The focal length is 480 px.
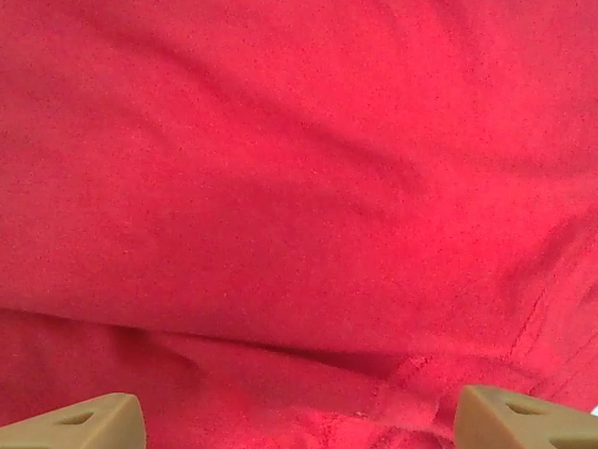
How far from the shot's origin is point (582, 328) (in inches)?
7.10

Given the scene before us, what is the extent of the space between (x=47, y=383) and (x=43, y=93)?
0.311ft

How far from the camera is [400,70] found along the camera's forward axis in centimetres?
17.7

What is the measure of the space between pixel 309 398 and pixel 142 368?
0.185 ft

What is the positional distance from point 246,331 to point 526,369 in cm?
10.4

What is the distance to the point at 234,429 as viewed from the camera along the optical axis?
0.514 ft

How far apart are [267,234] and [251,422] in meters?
0.06

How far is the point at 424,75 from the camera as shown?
0.18 meters

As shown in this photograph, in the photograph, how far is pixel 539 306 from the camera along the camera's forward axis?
6.99 inches

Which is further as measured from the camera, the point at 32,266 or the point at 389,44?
the point at 389,44

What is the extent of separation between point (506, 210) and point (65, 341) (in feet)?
0.53

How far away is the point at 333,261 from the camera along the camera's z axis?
168mm

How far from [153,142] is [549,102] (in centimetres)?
15.0

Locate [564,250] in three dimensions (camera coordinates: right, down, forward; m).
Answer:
(0.101, 0.010, 0.181)

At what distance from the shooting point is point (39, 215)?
0.15m

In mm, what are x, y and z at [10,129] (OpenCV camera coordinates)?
(-95, -31, 155)

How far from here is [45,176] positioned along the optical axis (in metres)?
0.15

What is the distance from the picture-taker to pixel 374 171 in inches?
6.80

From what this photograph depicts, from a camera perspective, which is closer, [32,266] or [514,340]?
[32,266]

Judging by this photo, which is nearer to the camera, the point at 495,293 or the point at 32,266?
the point at 32,266

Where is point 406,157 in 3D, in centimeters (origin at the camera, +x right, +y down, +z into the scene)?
(3.9, -2.4, 17.5)
